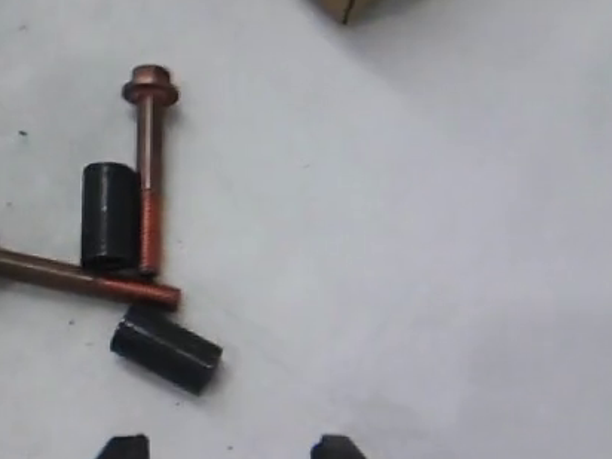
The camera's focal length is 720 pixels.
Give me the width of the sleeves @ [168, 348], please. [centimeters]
1.8cm
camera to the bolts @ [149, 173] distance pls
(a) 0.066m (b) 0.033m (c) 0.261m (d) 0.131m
c
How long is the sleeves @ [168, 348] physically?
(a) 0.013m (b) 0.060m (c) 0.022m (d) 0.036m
d
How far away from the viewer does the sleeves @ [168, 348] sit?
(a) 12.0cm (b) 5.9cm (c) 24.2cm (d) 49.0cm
c
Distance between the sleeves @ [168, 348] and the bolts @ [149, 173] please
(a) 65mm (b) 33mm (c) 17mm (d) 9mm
a
